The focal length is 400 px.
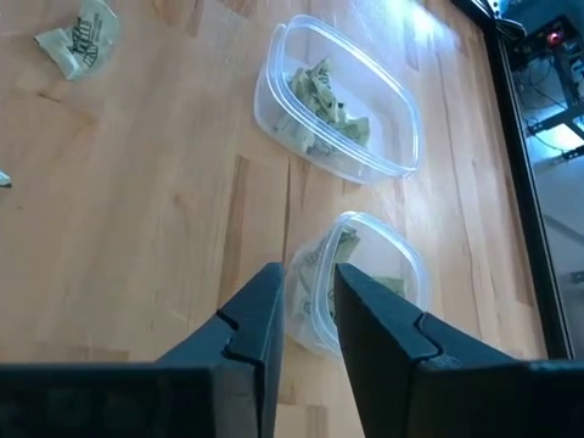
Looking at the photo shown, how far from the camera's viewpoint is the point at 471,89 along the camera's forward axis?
543 mm

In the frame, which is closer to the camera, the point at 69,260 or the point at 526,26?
the point at 69,260

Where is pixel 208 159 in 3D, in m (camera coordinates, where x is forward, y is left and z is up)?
(0.257, 0.054, 0.038)

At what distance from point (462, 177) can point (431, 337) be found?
42.7 cm

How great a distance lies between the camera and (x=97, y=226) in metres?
0.20

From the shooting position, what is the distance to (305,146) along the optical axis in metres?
0.29

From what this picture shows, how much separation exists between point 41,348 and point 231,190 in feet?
0.45

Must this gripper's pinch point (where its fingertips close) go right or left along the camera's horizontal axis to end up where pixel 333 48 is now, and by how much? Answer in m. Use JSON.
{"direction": "right", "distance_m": 0.026}

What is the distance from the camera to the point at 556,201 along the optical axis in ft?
9.59

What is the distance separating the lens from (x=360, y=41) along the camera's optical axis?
413 mm

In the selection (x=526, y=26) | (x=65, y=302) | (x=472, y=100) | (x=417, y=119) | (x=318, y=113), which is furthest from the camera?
(x=526, y=26)

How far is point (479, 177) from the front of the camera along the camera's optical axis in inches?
18.83

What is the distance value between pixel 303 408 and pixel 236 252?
0.342ft

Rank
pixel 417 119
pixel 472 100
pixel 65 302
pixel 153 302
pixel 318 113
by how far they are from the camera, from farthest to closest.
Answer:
pixel 472 100 > pixel 417 119 > pixel 318 113 > pixel 153 302 > pixel 65 302

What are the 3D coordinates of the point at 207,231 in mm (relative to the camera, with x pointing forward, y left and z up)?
(241, 52, -8)

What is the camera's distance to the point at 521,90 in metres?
3.14

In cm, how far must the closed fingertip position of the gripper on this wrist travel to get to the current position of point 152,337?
13.1

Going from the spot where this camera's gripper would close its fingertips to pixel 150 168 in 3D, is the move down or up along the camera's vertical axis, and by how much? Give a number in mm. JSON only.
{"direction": "up", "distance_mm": 48}

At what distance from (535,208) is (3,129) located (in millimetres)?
547

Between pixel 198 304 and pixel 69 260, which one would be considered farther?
pixel 198 304

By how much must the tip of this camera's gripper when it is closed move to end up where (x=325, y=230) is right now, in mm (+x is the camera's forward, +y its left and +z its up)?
(191, -17, 9)

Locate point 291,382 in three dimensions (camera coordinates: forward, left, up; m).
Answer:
(0.245, 0.001, -0.101)

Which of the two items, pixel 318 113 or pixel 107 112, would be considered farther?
pixel 318 113

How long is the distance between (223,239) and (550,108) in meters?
3.79

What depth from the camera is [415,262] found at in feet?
0.86

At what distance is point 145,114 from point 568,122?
3.57 m

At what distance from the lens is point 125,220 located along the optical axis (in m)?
0.21
